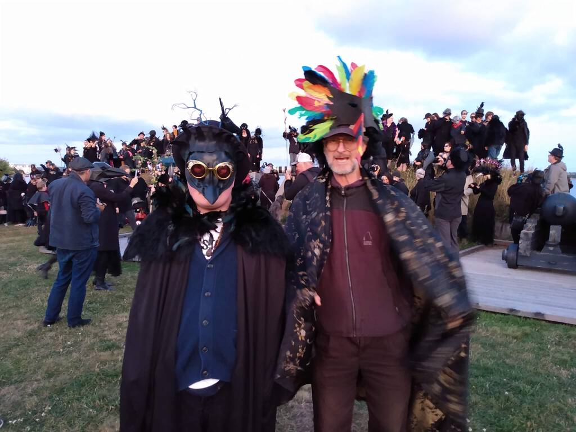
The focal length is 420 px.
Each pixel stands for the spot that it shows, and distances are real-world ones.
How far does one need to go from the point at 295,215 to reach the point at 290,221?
0.06 metres

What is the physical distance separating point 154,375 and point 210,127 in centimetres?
132

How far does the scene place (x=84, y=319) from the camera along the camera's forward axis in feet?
18.4

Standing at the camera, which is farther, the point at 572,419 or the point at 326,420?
the point at 572,419

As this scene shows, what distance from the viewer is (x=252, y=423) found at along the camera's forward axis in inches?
84.4

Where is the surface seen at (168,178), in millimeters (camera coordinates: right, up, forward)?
(-713, 223, 2514)

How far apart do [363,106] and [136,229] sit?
58.1 inches

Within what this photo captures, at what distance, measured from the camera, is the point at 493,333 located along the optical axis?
4938 millimetres

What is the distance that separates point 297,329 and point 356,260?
1.61 ft

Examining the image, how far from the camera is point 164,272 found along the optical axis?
6.96 ft

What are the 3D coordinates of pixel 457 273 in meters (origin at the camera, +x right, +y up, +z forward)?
(0.91, -0.31, 2.26)

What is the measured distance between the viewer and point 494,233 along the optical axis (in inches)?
419

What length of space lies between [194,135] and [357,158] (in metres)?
0.93

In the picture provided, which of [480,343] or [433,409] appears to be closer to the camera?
[433,409]

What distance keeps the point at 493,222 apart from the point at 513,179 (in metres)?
3.18

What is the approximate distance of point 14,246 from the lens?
11.7 meters

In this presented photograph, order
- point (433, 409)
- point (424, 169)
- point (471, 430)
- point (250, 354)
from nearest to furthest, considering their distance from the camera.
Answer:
point (250, 354) < point (433, 409) < point (471, 430) < point (424, 169)

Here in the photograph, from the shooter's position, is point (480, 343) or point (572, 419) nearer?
point (572, 419)

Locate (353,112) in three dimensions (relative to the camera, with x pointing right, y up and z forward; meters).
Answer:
(0.37, 0.59, 2.39)

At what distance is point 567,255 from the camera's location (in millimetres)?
7688

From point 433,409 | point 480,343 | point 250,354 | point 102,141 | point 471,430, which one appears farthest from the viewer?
point 102,141

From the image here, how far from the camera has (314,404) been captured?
2410mm

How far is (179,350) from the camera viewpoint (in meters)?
2.07
